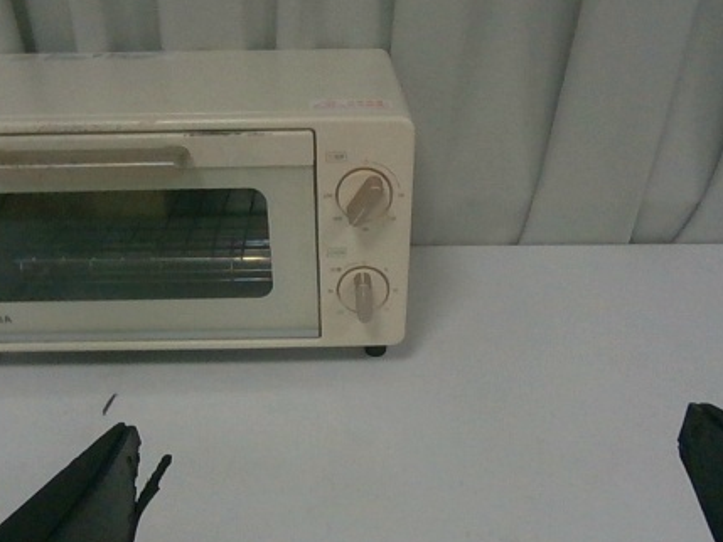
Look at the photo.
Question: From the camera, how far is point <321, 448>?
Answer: Looks like 43.8 centimeters.

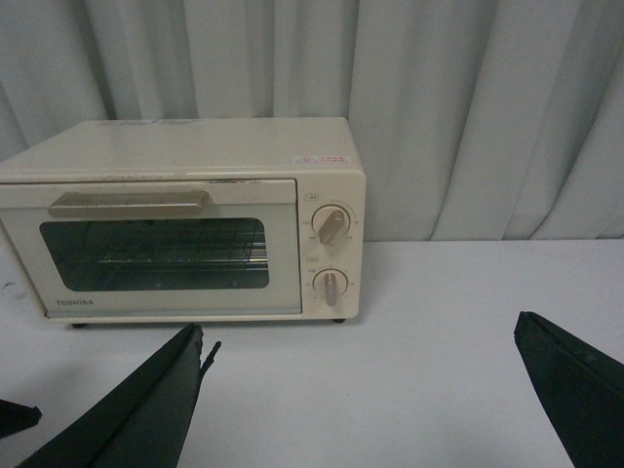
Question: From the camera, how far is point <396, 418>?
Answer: Looks like 34.9 centimeters.

